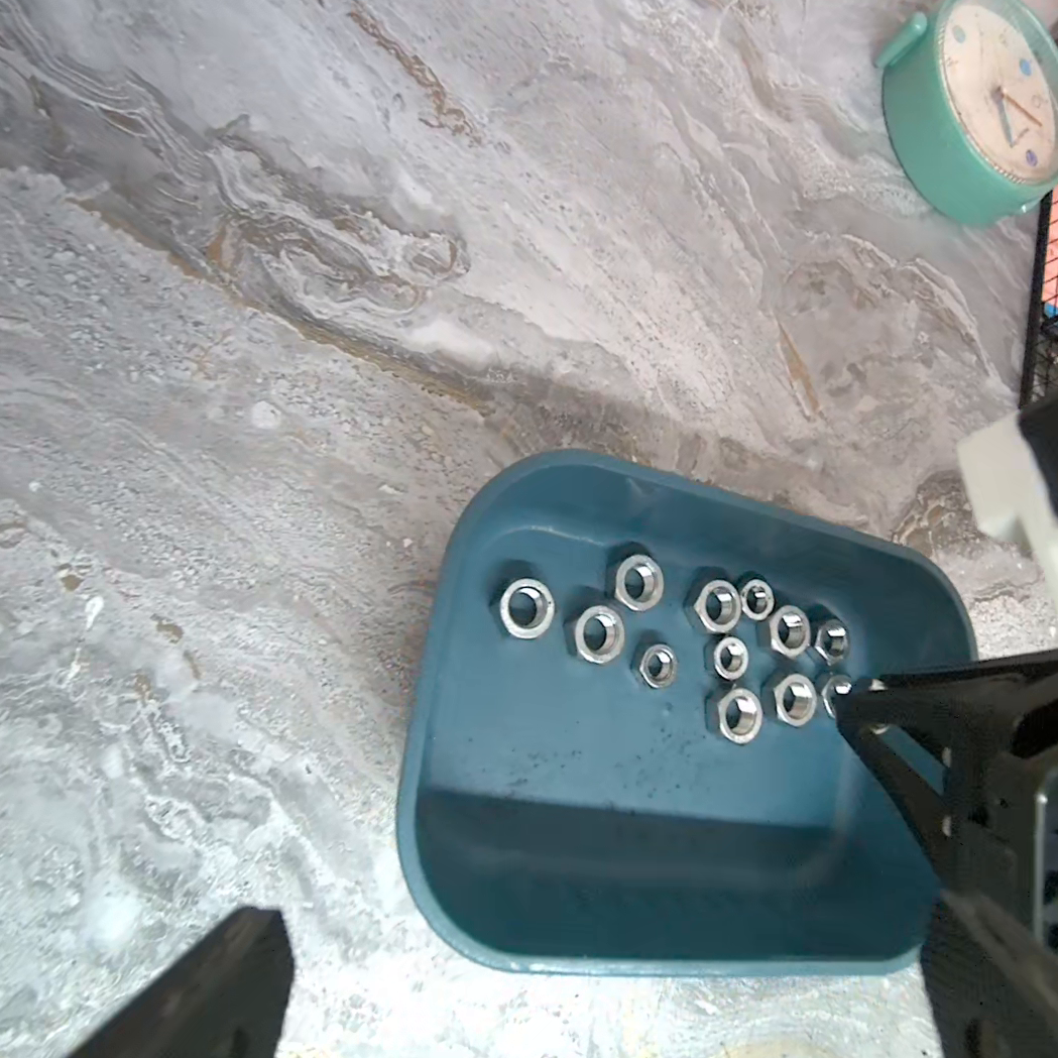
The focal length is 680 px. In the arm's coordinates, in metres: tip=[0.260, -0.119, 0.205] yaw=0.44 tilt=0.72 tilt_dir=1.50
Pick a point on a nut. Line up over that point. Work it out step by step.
Nut: at (527, 607)
Where the gripper would land: (419, 744)
Gap right in the picture ≈ 0.044 m
Gap up in the picture ≈ 0.051 m
Picture right, in the arm's axes = (cos(yaw), sin(yaw)) = (cos(0.44), sin(0.44)) = (0.905, 0.426)
Picture up, in the arm's axes = (-sin(yaw), cos(yaw)) = (-0.426, 0.905)
Move = gap right * picture right + gap up * picture up = 0.044 * (0.905, 0.426) + 0.051 * (-0.426, 0.905) = (0.018, 0.065) m
Goal = tip + move = (0.260, -0.119) + (0.018, 0.065) = (0.278, -0.054) m
Length of the move = sqrt(0.018^2 + 0.065^2) = 0.067 m
Lined up already (within 0.02 m)? 0.067 >= 0.02, so no
